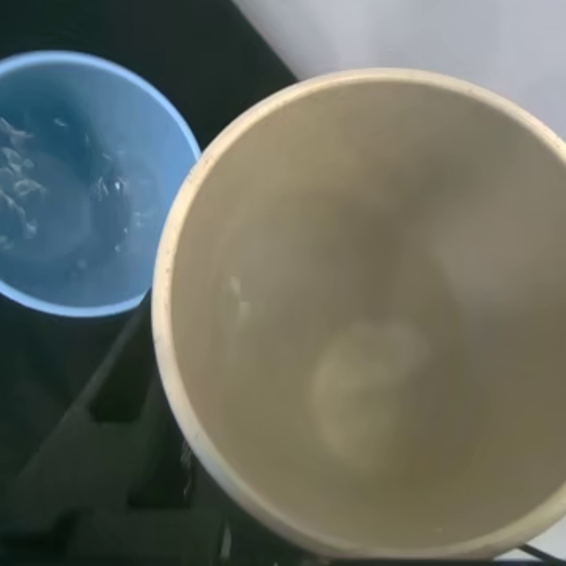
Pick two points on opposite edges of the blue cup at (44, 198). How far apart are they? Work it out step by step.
Physical size ≈ 7.6 cm
Opposite edges: (8, 295), (97, 58)
Size in pixels = √((97 - 8)² + (295 - 58)²) = 253 px
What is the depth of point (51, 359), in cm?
24.1
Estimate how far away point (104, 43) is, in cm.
25.1
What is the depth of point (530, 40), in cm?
28.7
